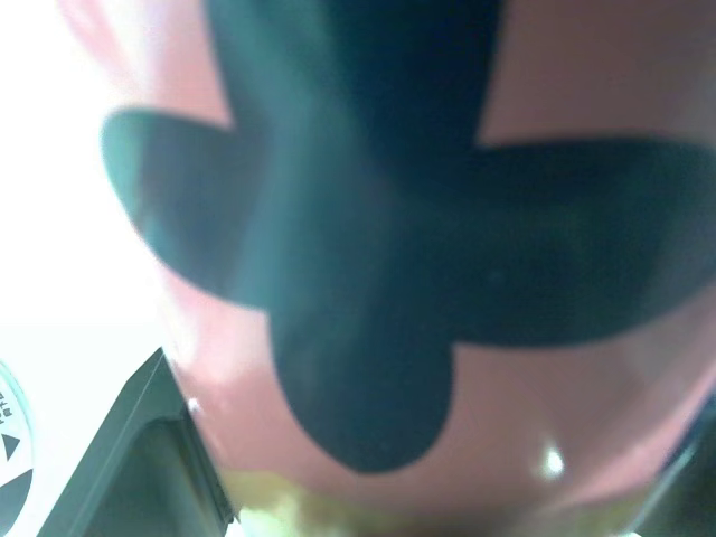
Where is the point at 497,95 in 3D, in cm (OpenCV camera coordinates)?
(3.2, -3.9, 10.0)

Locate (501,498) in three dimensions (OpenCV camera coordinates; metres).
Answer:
(0.031, 0.051, 0.095)

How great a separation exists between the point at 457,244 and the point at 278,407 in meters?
0.05

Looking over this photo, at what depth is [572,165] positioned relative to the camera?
0.350 feet

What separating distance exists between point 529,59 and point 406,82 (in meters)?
0.03

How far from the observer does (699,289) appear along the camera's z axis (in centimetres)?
11.1

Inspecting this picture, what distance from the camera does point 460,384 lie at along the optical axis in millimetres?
95

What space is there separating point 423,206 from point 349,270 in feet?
0.07

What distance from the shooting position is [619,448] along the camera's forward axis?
9.8cm

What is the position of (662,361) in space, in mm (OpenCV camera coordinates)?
(77, 24, 110)

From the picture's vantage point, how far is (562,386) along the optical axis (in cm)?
9.7

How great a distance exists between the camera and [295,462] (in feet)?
0.31

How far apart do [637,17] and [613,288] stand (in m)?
0.06

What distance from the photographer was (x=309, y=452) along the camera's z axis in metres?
0.09

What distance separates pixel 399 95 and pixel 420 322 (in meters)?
0.05

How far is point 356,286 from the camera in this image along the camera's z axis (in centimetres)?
9.9

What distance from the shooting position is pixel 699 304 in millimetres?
112

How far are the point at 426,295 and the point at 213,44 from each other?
0.08 metres
